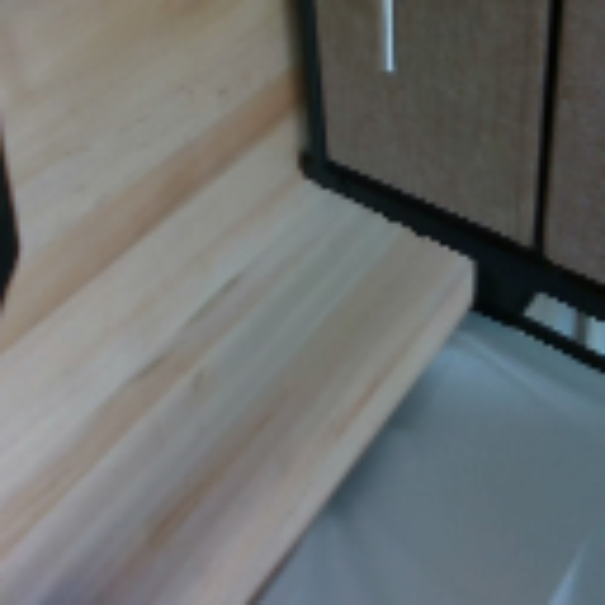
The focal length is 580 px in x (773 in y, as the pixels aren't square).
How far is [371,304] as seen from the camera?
27.60 inches

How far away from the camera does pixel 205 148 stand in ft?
1.56

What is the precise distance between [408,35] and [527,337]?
0.64 meters

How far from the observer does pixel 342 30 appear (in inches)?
18.45

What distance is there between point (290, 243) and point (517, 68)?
0.833 ft

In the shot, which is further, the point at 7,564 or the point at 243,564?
the point at 243,564

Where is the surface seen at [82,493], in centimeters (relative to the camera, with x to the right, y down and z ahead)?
(-17.6, 11.5, 46.8)

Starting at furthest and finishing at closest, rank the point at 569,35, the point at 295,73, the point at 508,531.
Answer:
the point at 508,531 → the point at 295,73 → the point at 569,35

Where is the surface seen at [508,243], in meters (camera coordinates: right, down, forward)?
(0.153, -0.032, 0.440)

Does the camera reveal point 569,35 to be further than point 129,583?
No

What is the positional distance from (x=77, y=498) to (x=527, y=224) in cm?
37.8

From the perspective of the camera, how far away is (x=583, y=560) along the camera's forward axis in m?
0.73

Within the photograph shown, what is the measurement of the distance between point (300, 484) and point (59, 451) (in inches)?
11.95

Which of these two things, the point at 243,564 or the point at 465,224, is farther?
the point at 243,564

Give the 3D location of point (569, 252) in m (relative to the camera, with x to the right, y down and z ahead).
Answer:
(0.186, -0.025, 0.412)

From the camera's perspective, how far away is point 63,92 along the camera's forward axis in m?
0.39

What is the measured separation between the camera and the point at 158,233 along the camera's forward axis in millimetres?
463

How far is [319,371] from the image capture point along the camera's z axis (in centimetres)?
65.8

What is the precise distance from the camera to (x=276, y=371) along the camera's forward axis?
60.4cm

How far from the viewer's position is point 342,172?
52.8 centimetres

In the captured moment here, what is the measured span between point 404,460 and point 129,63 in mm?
564

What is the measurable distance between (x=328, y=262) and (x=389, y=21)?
230 mm

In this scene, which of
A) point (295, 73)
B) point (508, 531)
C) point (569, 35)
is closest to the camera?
point (569, 35)
